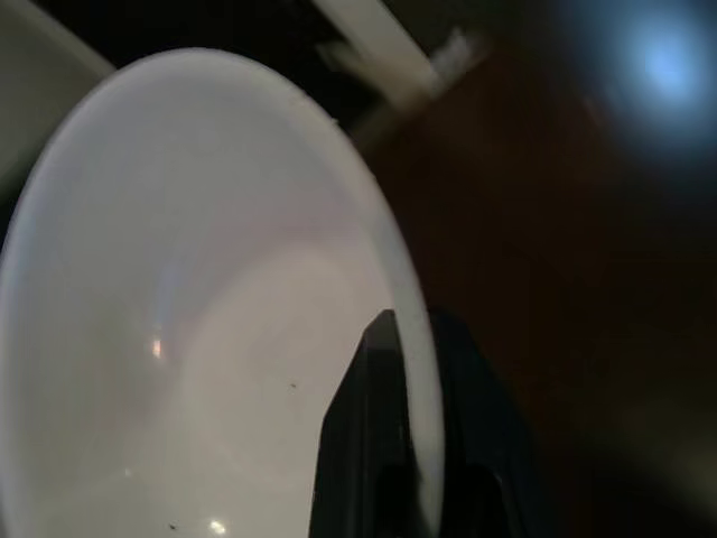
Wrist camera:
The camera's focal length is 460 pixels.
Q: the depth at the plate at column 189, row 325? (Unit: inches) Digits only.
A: 5.8
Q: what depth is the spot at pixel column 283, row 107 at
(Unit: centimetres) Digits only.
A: 7.9
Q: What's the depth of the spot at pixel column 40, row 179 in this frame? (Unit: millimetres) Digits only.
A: 130
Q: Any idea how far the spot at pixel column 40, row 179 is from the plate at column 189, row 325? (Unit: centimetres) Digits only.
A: 6.0
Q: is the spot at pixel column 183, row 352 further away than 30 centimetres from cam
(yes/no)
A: No
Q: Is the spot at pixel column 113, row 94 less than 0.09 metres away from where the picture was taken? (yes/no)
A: No
